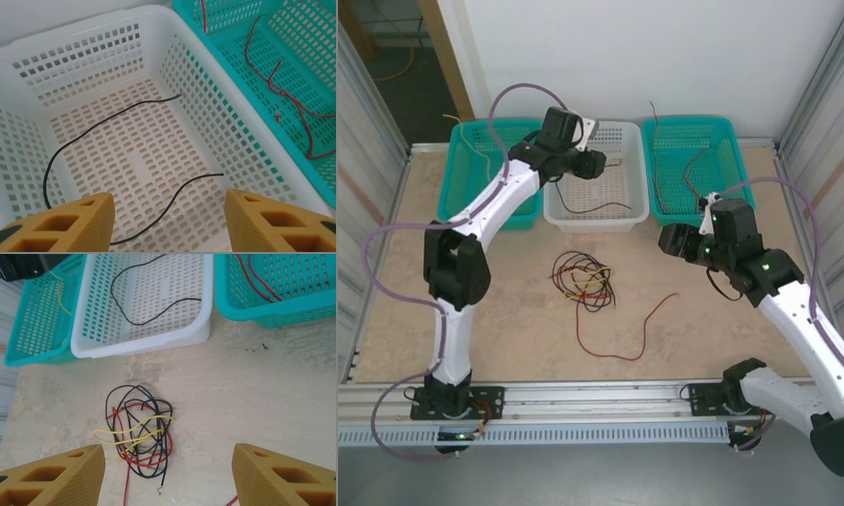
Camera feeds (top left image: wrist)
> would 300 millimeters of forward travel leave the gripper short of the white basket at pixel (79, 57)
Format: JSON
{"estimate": false}
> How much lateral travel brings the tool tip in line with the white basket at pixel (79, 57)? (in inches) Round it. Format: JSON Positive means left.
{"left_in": 5}
